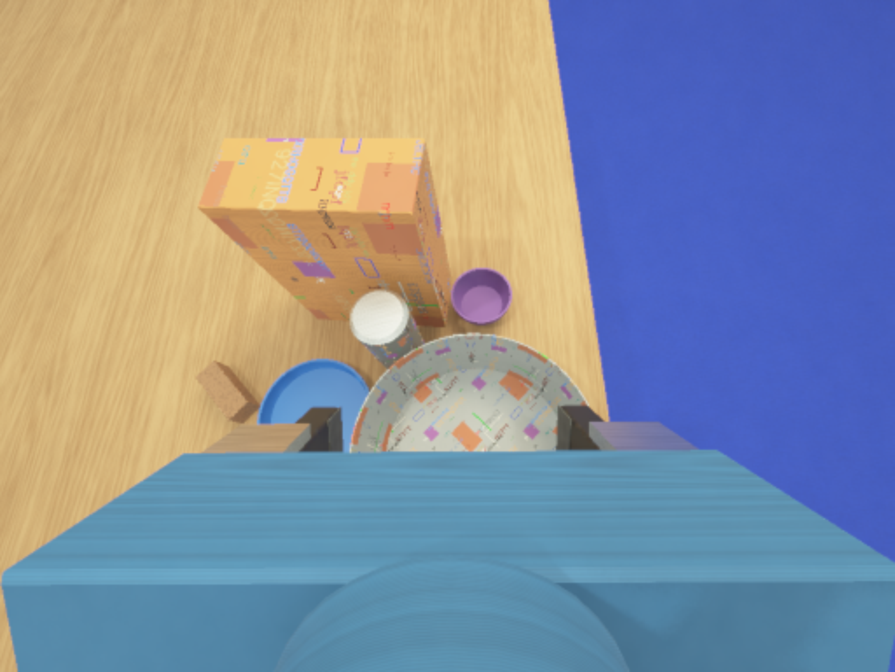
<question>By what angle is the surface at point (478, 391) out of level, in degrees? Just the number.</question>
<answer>0</answer>
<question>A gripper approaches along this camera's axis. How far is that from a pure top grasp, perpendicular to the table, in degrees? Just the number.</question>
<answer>21</answer>
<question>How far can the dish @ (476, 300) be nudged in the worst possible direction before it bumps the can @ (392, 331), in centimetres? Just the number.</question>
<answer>5.0</answer>
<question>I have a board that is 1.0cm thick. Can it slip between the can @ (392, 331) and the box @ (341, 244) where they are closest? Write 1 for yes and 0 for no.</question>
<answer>1</answer>
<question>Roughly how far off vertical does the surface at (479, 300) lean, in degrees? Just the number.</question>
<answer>90</answer>
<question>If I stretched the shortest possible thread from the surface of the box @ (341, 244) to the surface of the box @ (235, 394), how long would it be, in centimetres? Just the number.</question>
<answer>11.7</answer>
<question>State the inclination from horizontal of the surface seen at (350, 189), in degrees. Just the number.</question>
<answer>0</answer>
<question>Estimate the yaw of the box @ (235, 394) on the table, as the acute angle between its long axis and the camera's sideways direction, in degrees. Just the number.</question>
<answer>44</answer>
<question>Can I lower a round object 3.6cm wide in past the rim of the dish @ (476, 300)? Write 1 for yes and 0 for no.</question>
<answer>1</answer>
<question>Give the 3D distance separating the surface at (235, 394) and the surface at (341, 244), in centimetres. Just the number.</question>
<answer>24.2</answer>
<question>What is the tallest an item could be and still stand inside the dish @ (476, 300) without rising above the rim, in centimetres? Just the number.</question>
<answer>2.7</answer>
